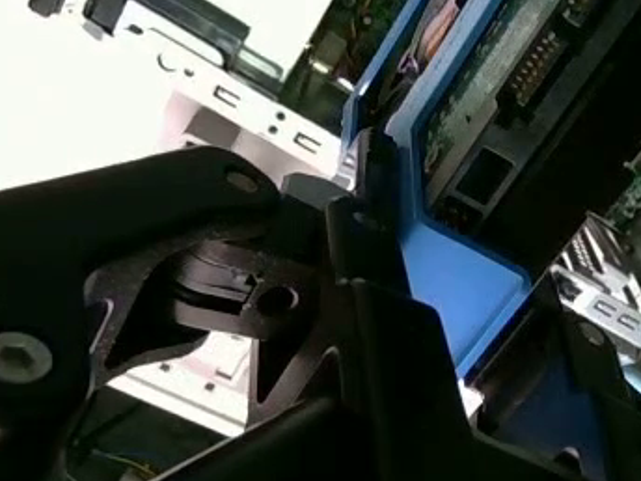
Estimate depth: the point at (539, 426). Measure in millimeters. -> Approximately 113 millimeters.
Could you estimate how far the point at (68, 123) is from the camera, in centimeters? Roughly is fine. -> It's about 51 centimeters away.
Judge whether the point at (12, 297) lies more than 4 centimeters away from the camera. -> yes
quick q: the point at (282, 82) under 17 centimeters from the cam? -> no
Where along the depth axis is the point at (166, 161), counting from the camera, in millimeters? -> 106 millimeters from the camera.
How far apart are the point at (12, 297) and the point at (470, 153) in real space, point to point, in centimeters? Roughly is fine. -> Straight line: 8 centimeters.
